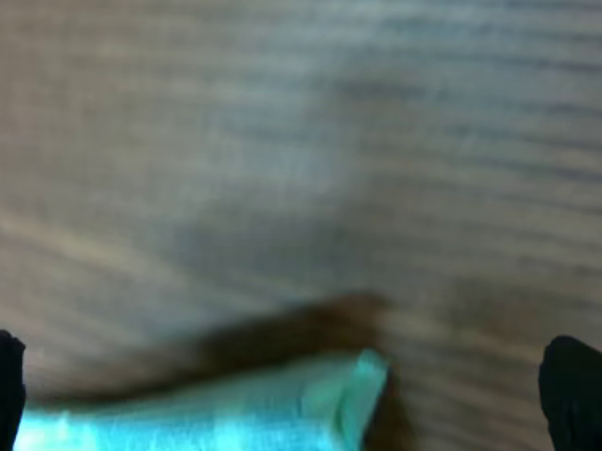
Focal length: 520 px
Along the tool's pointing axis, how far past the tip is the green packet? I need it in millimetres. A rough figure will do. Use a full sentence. Only counting the approach direction, the green packet is forward of the fingertip plane by 39 mm.
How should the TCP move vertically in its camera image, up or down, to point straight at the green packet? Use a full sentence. In the camera picture, the vertical way to aim at the green packet is down.
